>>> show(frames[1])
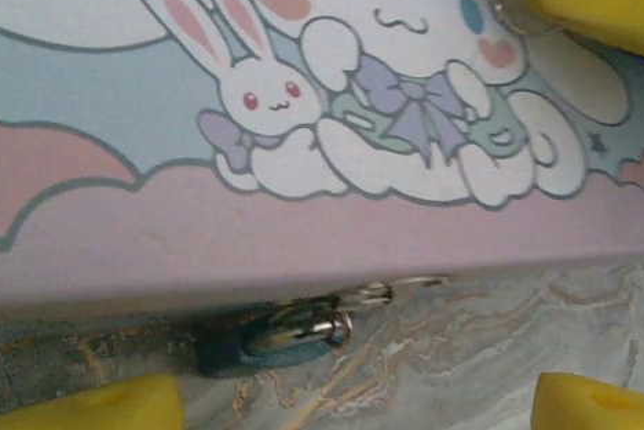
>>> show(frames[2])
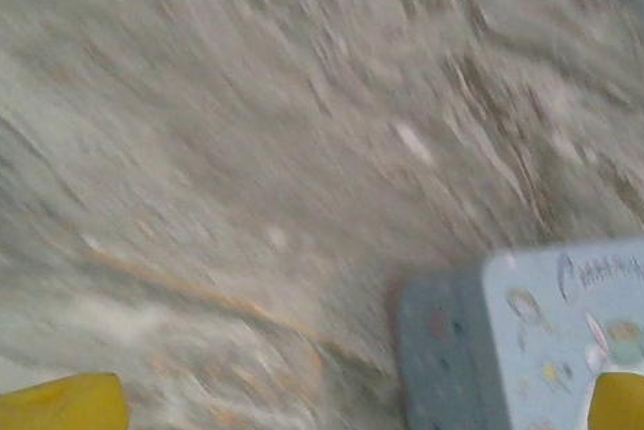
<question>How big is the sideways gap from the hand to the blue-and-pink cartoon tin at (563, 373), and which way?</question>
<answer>9.3 centimetres right.</answer>
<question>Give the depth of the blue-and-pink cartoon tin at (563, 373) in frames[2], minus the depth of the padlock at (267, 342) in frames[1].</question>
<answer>13.9 centimetres.</answer>
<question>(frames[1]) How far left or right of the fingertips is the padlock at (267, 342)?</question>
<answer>1.7 centimetres left.</answer>
